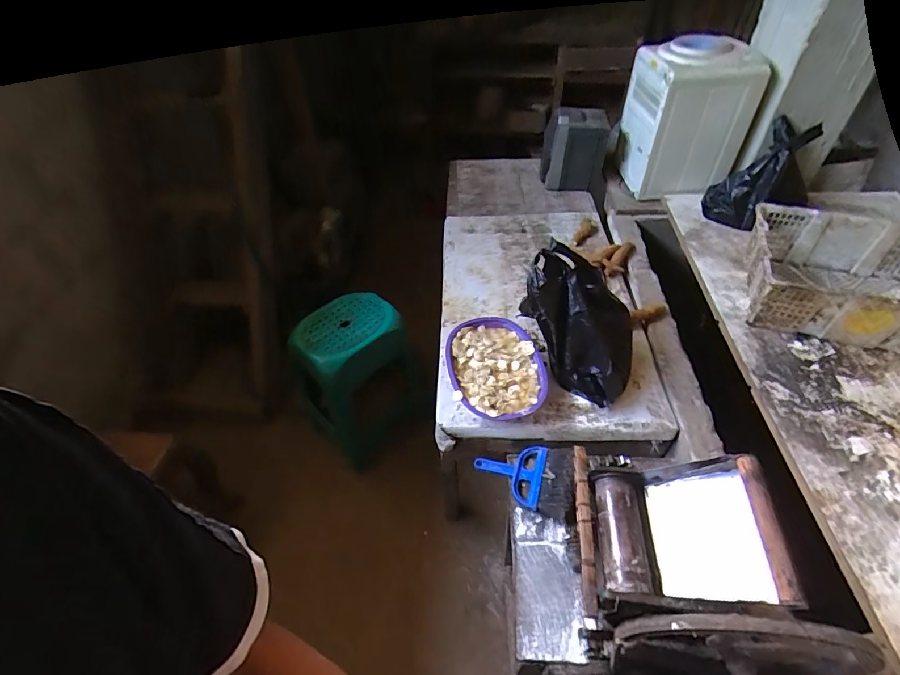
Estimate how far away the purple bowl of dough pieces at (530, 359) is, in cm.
107.7
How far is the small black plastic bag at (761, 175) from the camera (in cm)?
138.4
